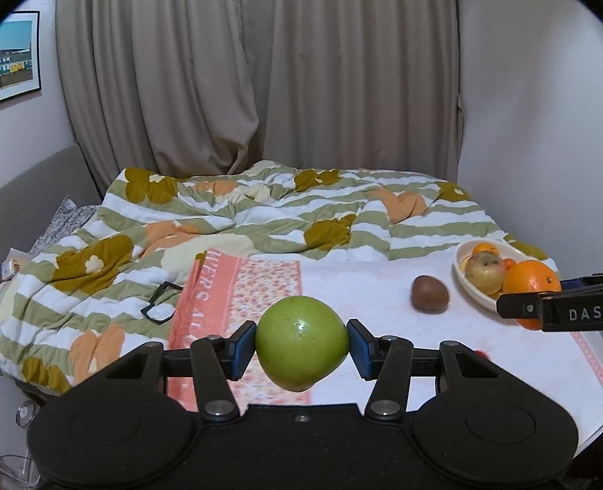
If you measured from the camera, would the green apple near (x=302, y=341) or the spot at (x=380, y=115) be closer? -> The green apple near (x=302, y=341)
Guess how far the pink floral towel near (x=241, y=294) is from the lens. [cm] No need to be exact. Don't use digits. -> Forty-four centimetres
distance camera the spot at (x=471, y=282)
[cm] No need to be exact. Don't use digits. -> Thirty-eight centimetres
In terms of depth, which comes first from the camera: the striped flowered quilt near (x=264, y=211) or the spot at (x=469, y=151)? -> The striped flowered quilt near (x=264, y=211)
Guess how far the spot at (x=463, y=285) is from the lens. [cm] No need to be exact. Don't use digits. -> Forty-one centimetres
